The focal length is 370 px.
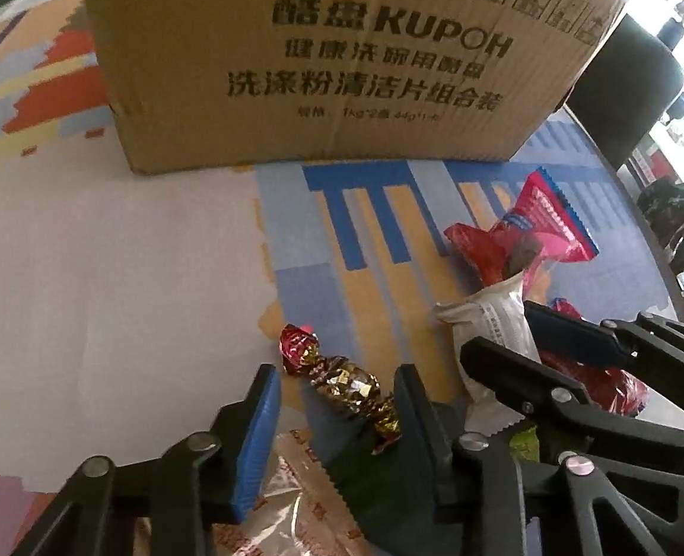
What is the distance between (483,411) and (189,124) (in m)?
0.175

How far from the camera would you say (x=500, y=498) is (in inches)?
2.21

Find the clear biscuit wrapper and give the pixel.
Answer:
(271, 537)

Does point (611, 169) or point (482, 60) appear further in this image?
point (611, 169)

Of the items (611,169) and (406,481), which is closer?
(406,481)

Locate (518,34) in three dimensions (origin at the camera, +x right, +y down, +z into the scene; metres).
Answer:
(0.077, -0.106, 0.118)

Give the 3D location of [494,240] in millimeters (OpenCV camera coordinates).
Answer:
(72, -18, 162)

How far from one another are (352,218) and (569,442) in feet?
0.442

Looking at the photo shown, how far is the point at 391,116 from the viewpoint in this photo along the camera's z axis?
0.532 feet

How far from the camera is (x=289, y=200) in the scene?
6.80 inches

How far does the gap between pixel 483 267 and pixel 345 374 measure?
8.3 cm

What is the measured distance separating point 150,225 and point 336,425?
0.396ft

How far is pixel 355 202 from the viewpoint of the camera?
0.180 m

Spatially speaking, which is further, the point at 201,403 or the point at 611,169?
the point at 611,169

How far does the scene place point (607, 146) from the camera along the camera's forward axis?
0.498 meters

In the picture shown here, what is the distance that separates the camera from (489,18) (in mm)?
111

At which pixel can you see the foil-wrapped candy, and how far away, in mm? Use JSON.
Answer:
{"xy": [342, 383], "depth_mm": 124}

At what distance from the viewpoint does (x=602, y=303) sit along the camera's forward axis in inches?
7.52

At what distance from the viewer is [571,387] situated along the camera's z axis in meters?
0.096
